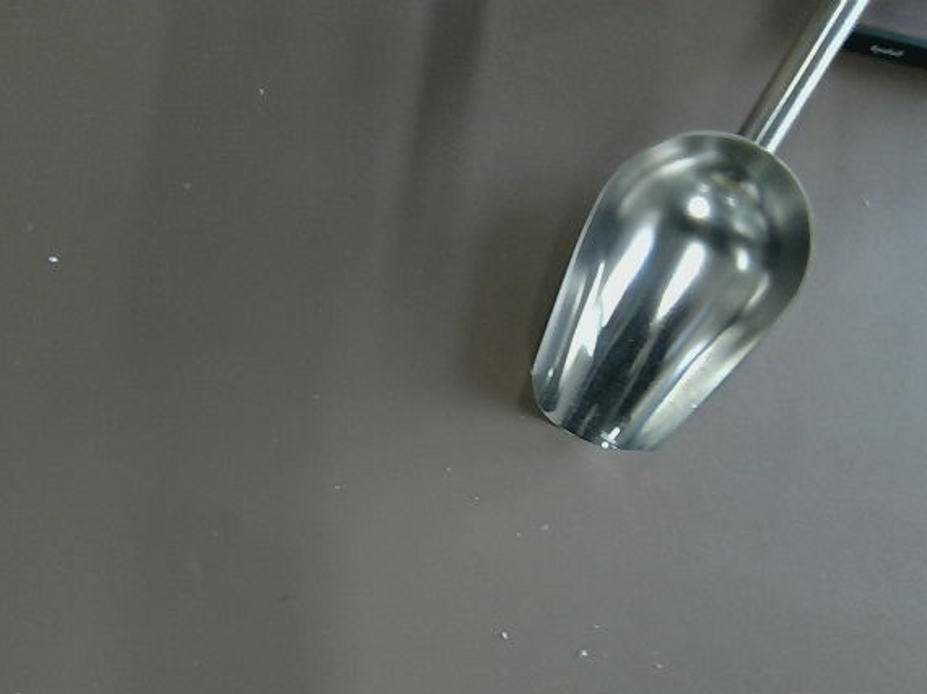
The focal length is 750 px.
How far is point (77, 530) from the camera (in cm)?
34.9
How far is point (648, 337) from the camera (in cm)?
34.2
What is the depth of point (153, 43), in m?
0.351
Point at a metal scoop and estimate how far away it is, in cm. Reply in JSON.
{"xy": [691, 252], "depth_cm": 33.8}
